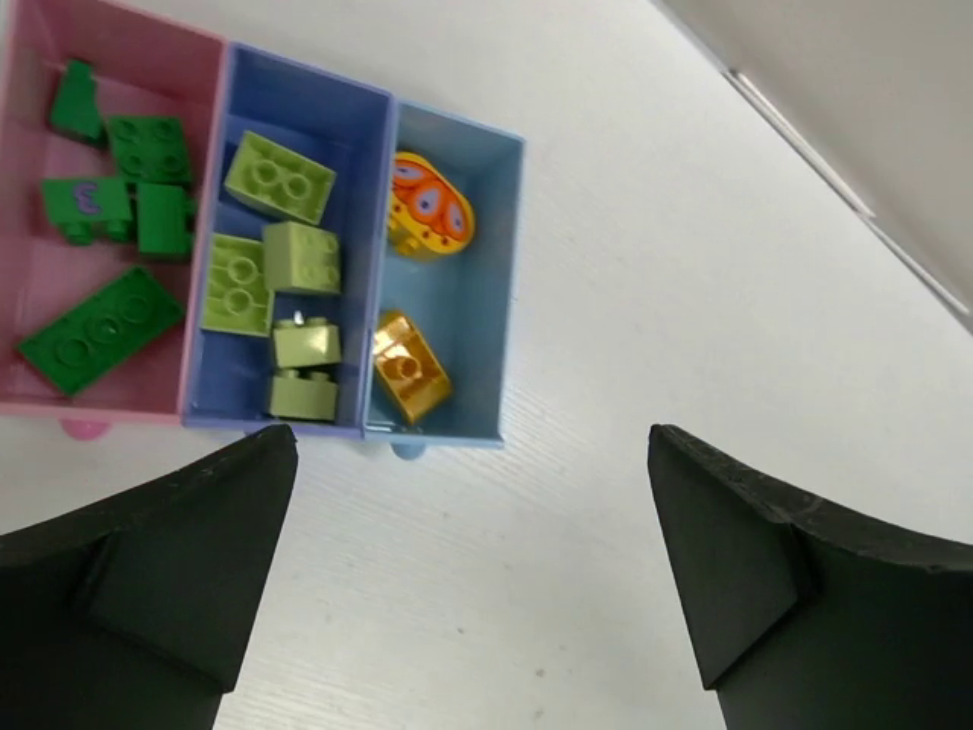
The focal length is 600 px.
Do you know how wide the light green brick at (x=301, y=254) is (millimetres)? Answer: Around 38 millimetres, I'd say.
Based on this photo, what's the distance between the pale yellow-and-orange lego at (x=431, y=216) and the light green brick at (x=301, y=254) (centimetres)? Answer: Around 8 centimetres.
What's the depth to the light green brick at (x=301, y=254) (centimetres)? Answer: Maybe 29 centimetres.
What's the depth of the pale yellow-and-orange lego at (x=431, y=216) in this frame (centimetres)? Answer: Close to 33 centimetres.
